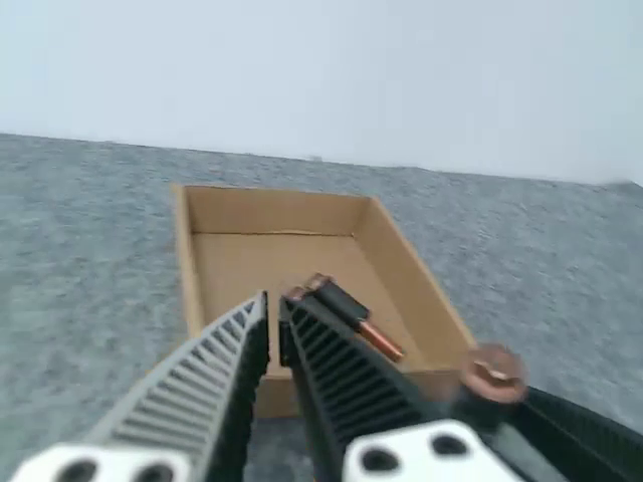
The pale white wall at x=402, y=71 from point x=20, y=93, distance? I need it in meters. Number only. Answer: 0.421
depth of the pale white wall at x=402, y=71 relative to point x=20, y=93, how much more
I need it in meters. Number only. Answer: 0.098
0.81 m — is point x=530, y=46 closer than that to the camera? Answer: Yes.
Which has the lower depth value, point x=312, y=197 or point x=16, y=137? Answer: point x=312, y=197
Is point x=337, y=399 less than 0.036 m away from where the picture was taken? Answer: No.
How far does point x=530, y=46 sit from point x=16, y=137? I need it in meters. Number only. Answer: 0.600
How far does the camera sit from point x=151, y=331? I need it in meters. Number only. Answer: 0.287
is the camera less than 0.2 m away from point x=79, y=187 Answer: No.
